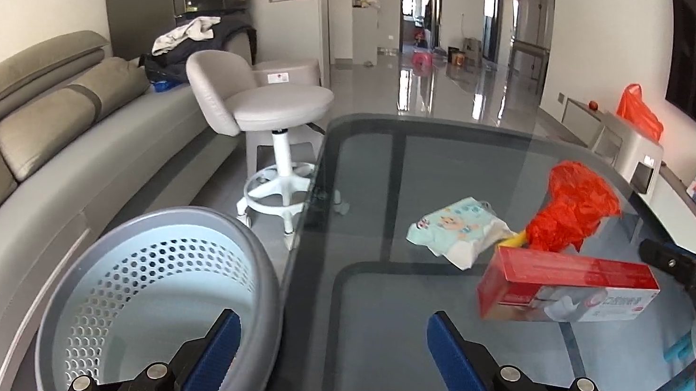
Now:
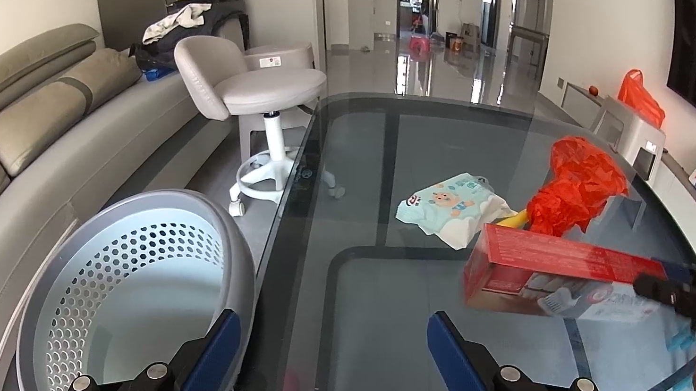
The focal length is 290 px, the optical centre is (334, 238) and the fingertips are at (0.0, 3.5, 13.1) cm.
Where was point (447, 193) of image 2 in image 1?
[454, 217]
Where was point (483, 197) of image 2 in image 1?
[486, 221]
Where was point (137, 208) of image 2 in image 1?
[158, 223]
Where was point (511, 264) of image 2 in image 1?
[523, 280]
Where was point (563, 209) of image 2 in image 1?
[558, 230]
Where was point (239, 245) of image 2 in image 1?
[264, 260]
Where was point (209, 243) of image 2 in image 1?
[230, 259]
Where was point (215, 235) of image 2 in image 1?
[237, 251]
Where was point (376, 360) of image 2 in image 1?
[384, 367]
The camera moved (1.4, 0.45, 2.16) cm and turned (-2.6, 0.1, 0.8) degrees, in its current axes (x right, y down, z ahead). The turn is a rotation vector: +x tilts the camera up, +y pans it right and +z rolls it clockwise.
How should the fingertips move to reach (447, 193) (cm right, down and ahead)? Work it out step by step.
Same point in image 1: (454, 217)
Lens distortion: small
Without the rotation = (454, 217) rotated by (2.6, -0.1, -0.8) degrees = (454, 202)
Disparity in y = 202 - 193 = 9 px, too small to triangulate
Depth by eye ~ 22.6 cm
Right of the camera ~ 9.4 cm
Down from the camera ~ -3.7 cm
From the fingertips = (right, down, depth) - fingertips = (9.4, -3.7, 22.6) - (0.0, 3.5, 13.1) = (9.4, -7.2, 9.5) cm
Would closing now pinch that exact spot? no
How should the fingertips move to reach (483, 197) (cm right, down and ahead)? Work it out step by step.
Same point in image 1: (486, 221)
Lens distortion: too large to triangulate
Depth by eye ~ 21.4 cm
Right of the camera ~ 12.3 cm
Down from the camera ~ -3.4 cm
From the fingertips = (right, down, depth) - fingertips = (12.3, -3.4, 21.4) - (0.0, 3.5, 13.1) = (12.3, -6.9, 8.3) cm
Would closing now pinch that exact spot? no
